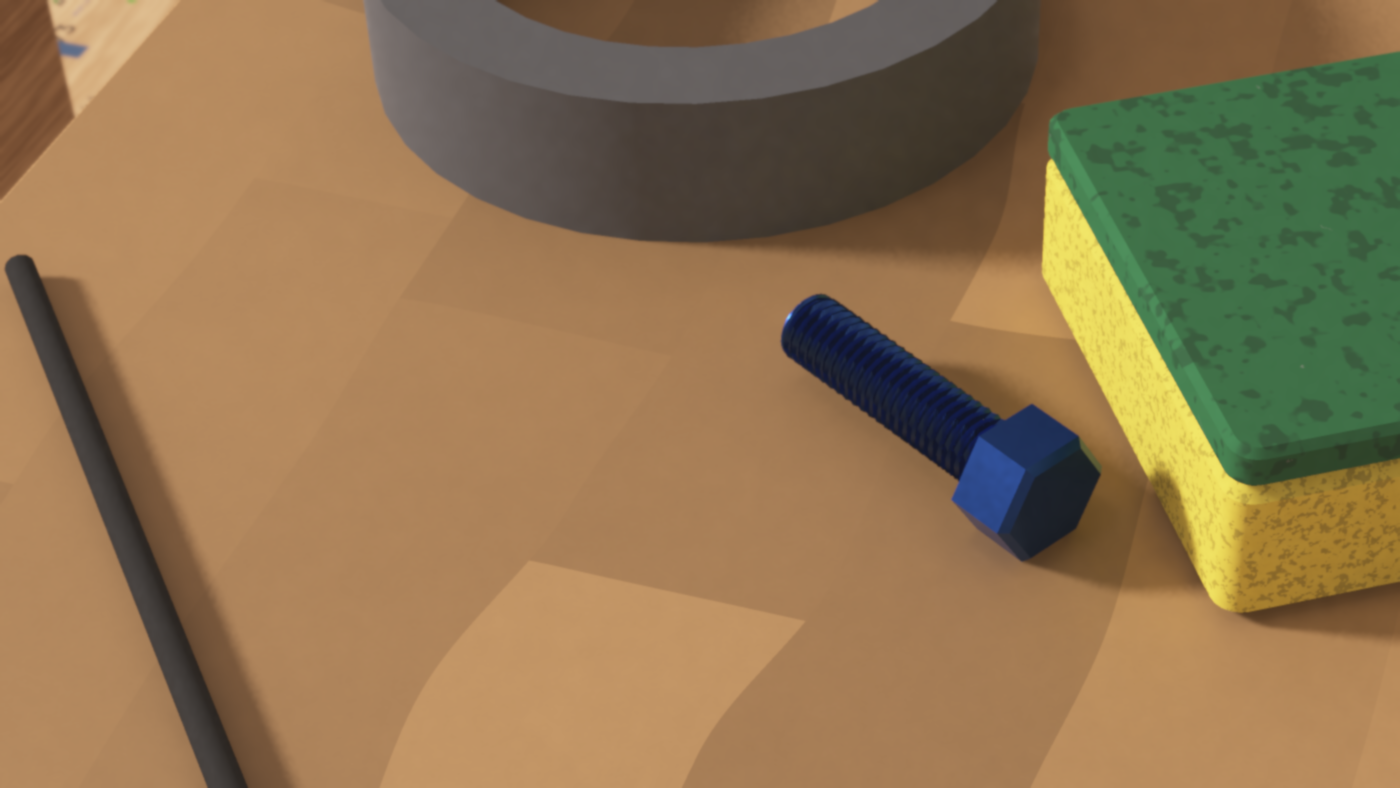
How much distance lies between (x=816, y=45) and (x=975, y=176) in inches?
1.30

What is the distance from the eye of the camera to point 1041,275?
39.2 cm

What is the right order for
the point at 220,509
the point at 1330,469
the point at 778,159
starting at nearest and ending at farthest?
1. the point at 1330,469
2. the point at 220,509
3. the point at 778,159

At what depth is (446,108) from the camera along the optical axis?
405 mm

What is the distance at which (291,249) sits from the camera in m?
0.404

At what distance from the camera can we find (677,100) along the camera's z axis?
386mm

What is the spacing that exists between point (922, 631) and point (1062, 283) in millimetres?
62

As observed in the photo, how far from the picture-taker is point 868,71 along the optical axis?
38.9 centimetres

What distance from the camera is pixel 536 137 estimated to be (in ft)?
1.299

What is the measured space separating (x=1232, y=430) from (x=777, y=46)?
0.330ft

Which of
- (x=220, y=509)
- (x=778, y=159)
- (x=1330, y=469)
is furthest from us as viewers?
(x=778, y=159)

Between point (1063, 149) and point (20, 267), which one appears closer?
point (1063, 149)

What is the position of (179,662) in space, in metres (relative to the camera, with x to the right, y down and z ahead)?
(-0.062, 0.032, 0.338)

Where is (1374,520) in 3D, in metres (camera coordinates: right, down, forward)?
(0.080, 0.015, 0.334)

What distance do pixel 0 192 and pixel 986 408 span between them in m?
0.643

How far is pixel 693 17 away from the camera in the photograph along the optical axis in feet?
1.458

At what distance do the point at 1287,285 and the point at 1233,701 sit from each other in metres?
0.052

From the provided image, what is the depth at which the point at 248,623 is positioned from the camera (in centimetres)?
34.8

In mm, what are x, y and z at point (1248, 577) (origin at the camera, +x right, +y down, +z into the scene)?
(65, 22, 335)

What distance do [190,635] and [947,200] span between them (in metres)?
0.128

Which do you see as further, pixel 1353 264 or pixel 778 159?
pixel 778 159

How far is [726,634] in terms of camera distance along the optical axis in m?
0.343
